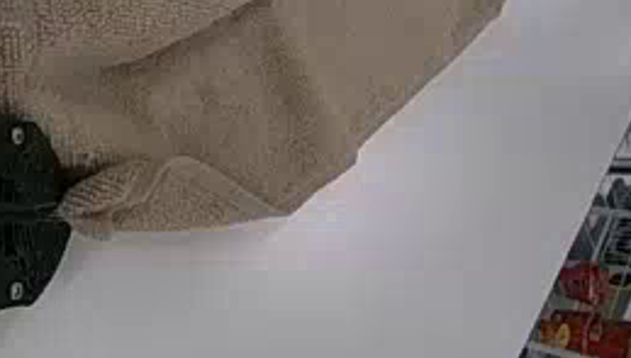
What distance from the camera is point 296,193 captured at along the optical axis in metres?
0.294

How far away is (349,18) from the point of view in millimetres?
329

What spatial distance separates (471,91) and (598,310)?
1.425 meters

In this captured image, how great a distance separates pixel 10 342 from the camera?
19.9cm

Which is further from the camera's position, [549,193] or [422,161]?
[549,193]

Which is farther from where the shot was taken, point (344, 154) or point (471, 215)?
point (471, 215)

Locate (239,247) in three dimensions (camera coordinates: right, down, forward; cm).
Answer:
(-4.1, 3.7, 27.9)

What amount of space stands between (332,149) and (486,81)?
0.630 ft

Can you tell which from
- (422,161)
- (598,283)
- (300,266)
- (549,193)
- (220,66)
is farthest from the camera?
(598,283)

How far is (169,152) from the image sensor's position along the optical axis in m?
0.241

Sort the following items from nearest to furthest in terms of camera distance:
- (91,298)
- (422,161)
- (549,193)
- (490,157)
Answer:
1. (91,298)
2. (422,161)
3. (490,157)
4. (549,193)

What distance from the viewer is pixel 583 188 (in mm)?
577

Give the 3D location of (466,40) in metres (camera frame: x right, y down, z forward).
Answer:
(0.110, -0.103, 0.418)

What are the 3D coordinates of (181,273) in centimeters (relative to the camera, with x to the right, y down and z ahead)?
(-6.7, 4.7, 25.4)

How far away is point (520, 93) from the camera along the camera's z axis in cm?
48.1

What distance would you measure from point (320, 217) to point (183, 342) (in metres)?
0.111

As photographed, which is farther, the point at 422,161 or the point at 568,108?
the point at 568,108

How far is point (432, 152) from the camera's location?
39.6 centimetres

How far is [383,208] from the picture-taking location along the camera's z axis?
1.182 ft

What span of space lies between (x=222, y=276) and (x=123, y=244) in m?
0.060

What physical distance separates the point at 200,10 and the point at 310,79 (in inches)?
3.15

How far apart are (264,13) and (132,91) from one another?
8.8cm

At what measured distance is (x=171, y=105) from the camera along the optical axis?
24.4 cm
